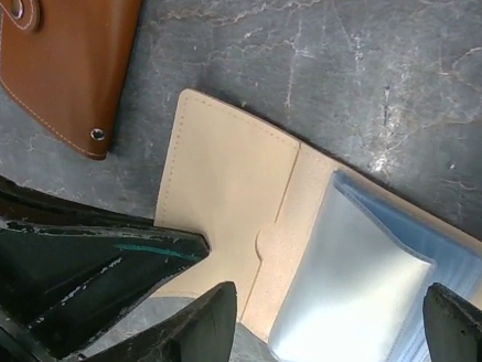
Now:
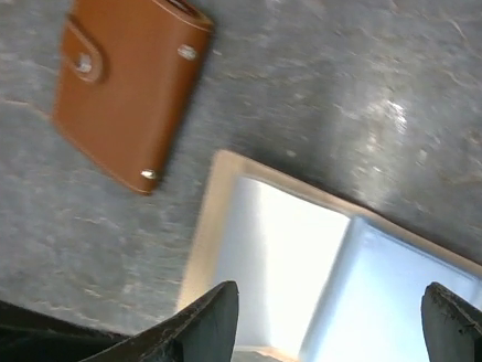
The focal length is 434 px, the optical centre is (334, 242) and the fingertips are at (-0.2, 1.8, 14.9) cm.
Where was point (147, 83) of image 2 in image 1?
[85, 28]
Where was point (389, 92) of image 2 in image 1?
[345, 20]
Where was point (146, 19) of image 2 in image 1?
out of view
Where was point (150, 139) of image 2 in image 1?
[96, 95]
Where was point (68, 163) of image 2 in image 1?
[25, 130]
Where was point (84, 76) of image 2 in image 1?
[20, 24]
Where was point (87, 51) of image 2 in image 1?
out of view
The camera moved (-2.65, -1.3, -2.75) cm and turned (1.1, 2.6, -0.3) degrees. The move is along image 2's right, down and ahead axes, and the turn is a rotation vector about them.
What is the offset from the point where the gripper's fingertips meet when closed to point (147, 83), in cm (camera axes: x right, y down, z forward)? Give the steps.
In image 1: (85, 28)
Lens distortion: small
With the camera's turn undone = (85, 28) rotated by (-1.1, -2.6, 0.3) degrees = (62, 31)
Shift in x = 62 − 147 = -85 px
Pixels from centre = 62 − 334 = -272 px
Depth = (focal length × move right − pixels from centre × move ahead) / shift = (434 × (-2.65) − (-272) × (-2.75)) / (-85) = (-1150.1 − 748) / (-85) = -1898.1 / (-85) = 22.3 cm
Right of the camera ≈ -9.8 cm
Down from the camera ≈ -8.3 cm
From the fingertips = (right, down, depth) − fingertips = (-9.8, -8.3, 22.3) − (-0.2, 1.8, 14.9) = (-9.6, -10.1, 7.4) cm
Between the fingers? no
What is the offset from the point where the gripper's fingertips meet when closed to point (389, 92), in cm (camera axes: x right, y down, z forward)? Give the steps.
In image 1: (345, 20)
Lens distortion: small
With the camera's turn undone = (345, 20) rotated by (-1.1, -2.6, 0.3) degrees = (326, 30)
Shift in x = 326 − 389 = -63 px
Pixels from centre = 326 − 334 = -8 px
Depth = (focal length × move right − pixels from centre × move ahead) / shift = (434 × (-2.65) − (-8) × (-2.75)) / (-63) = (-1150.1 − 22) / (-63) = -1172.1 / (-63) = 18.6 cm
Right of the camera = (x − centre x) × depth / focal length = (389 − 334) × 18.6 / 434 = 2.4 cm
Down from the camera = (y − centre y) × depth / focal length = (92 − 242) × 18.6 / 434 = -6.4 cm
From the fingertips = (right, down, depth) − fingertips = (2.4, -6.4, 18.6) − (-0.2, 1.8, 14.9) = (2.6, -8.2, 3.7) cm
Between the fingers? no
